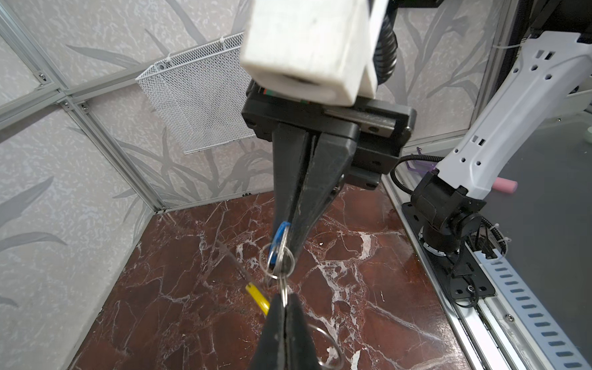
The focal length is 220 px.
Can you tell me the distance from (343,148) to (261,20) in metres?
0.076

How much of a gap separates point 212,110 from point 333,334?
0.511 metres

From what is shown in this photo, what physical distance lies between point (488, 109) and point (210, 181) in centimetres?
69.9

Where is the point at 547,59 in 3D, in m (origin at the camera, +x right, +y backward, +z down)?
(0.292, -0.270, -0.137)

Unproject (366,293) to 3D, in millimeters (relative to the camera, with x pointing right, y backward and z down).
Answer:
(125, -415, 182)

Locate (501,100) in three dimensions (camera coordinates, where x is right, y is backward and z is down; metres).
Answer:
(0.269, -0.302, -0.104)

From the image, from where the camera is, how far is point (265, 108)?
0.432 ft

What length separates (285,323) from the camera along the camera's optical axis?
0.076 m

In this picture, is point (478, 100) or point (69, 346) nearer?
point (69, 346)

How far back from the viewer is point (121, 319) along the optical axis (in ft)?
1.580

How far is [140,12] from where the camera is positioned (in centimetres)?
45.2

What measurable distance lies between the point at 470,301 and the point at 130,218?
84.9 centimetres

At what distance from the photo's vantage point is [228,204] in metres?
0.671

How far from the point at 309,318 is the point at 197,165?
52.7cm

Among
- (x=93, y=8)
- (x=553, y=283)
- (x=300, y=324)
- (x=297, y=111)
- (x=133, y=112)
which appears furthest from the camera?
(x=133, y=112)

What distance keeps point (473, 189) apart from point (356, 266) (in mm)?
234

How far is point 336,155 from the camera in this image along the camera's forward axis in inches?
4.77

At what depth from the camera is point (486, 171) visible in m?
0.315

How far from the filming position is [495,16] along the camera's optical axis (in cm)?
49.1

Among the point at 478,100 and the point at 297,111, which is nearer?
the point at 297,111

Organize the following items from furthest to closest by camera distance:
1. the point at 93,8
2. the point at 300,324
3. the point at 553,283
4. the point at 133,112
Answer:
the point at 133,112, the point at 93,8, the point at 553,283, the point at 300,324

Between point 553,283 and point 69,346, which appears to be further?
point 69,346

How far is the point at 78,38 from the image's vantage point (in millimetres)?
472
